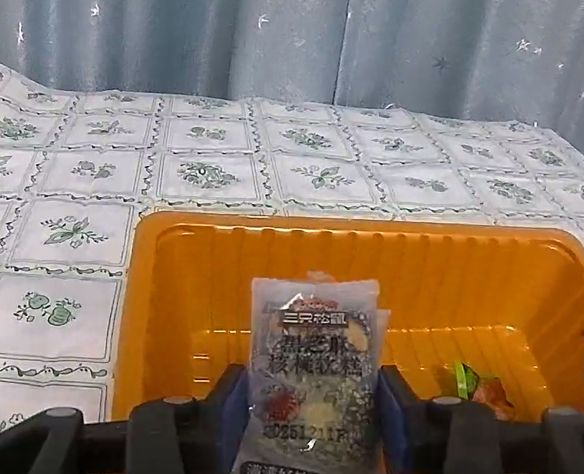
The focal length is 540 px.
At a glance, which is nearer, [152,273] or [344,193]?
[152,273]

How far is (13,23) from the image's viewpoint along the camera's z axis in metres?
0.540

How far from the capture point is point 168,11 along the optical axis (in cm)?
61.4

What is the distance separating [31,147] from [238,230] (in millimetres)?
286

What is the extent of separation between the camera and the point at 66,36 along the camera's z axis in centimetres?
57.9

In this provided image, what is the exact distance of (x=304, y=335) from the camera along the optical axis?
0.156 metres

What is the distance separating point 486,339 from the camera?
328 mm

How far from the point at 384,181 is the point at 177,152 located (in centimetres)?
19.2

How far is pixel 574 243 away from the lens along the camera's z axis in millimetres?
315

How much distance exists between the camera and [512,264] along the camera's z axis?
317mm

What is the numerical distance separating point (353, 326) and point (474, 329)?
0.206 meters

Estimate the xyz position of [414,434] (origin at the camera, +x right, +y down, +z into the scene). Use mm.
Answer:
(24, 39, 100)

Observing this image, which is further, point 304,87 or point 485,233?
point 304,87

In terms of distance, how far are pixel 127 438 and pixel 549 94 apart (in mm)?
766

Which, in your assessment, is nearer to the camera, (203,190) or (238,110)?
(203,190)

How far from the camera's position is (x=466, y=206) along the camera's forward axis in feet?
1.550

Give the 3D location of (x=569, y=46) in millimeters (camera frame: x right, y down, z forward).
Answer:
(388, -271, 650)

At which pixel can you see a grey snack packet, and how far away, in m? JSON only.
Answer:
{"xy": [312, 367], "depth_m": 0.150}
